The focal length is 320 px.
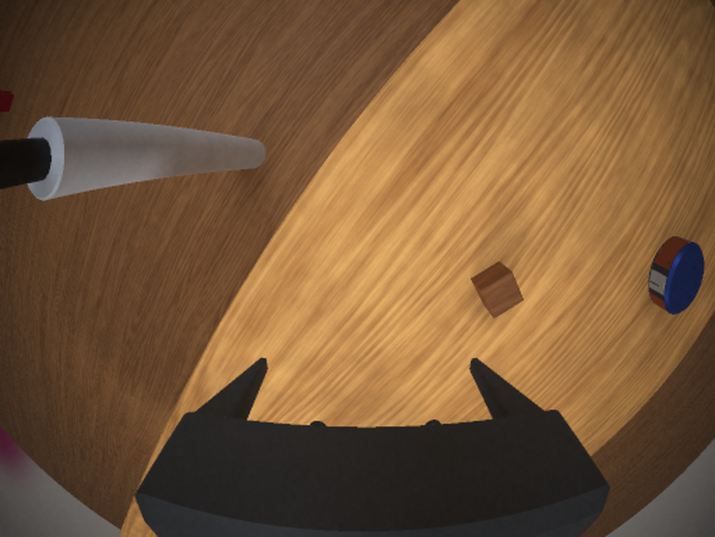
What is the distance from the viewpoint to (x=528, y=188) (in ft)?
0.754

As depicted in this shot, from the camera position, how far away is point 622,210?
231 millimetres

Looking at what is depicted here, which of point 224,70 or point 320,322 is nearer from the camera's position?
point 320,322

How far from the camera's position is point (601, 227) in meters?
0.237

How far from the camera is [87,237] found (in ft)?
3.198

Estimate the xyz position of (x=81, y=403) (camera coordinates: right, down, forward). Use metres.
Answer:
(-1.678, 0.820, 1.306)

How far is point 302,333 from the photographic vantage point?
275 millimetres

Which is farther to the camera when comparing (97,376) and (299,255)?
(97,376)

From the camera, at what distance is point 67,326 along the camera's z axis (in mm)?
1124

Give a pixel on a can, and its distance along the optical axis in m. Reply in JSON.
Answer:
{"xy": [676, 274], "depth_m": 0.213}

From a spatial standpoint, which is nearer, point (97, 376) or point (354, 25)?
point (354, 25)

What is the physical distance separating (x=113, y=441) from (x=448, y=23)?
2.383 metres

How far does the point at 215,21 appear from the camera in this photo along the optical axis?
2.423 feet

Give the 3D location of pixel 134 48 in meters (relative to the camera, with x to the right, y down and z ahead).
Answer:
(-0.793, -0.783, 0.748)

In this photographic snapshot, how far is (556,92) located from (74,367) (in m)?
2.109

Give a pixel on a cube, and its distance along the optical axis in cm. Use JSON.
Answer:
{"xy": [497, 288], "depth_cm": 22.7}

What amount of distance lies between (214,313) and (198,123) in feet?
2.143

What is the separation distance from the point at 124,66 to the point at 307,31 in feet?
2.257

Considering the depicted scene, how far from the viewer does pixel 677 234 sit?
0.234m
